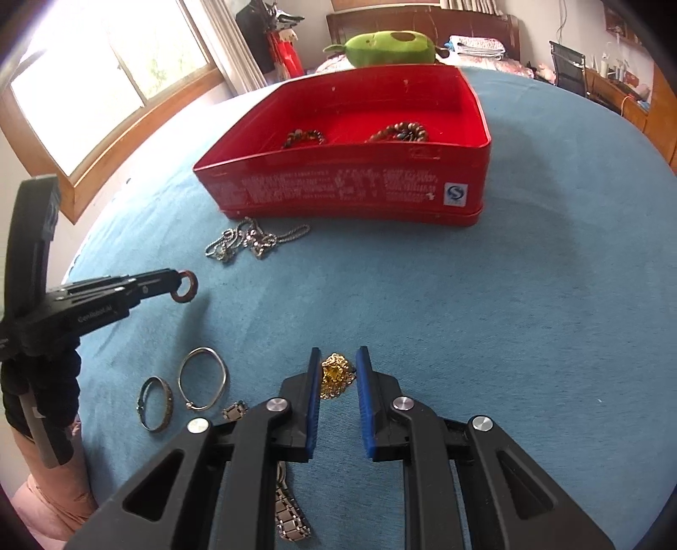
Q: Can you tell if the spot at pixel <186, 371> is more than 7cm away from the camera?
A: Yes.
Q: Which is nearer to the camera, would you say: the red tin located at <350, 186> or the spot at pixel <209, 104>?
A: The red tin located at <350, 186>.
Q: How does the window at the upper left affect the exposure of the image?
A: The window is overexposed, so its glass looks mostly bright white.
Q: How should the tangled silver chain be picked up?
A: Gently, without pulling the tangles tight
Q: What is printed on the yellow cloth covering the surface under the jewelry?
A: The cloth is blue rather than yellow, and it looks plain.
